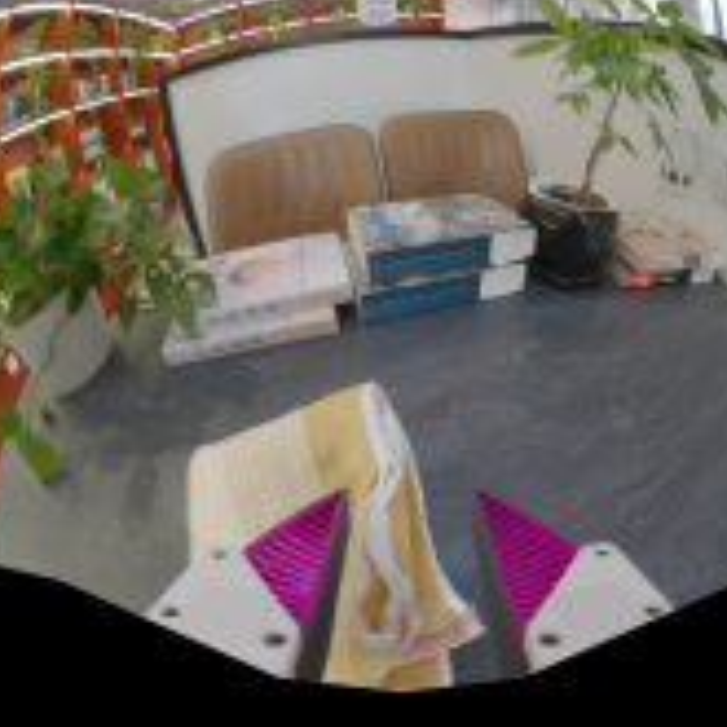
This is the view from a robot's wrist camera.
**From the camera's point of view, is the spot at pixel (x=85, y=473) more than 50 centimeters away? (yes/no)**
no

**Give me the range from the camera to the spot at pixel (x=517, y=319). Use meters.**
Its depth is about 0.416 meters.

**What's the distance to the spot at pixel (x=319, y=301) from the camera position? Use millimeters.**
Roughly 426 millimeters from the viewpoint.

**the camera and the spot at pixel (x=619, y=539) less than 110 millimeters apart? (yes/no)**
no

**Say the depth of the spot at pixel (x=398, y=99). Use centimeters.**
Approximately 116.0 centimeters.

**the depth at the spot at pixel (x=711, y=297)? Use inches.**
Around 15.7 inches.

